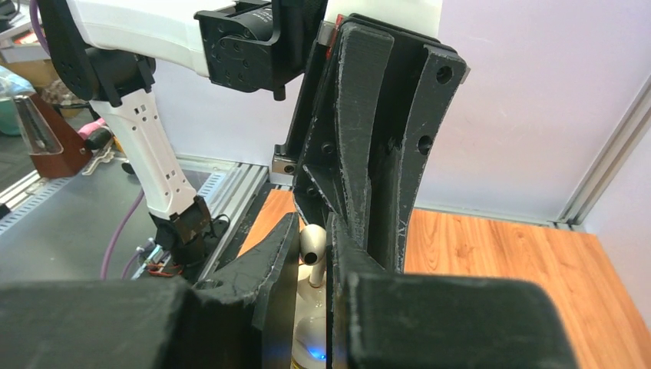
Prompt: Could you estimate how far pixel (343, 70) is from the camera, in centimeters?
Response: approximately 13.9 centimeters

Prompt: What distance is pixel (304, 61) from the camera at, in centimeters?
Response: approximately 25.6 centimeters

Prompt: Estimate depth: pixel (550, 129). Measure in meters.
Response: approximately 0.642 meters

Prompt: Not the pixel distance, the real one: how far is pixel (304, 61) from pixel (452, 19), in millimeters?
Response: approximately 431 millimeters

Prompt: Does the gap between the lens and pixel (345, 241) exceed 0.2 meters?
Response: no

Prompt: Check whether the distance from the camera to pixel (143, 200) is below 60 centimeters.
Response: no

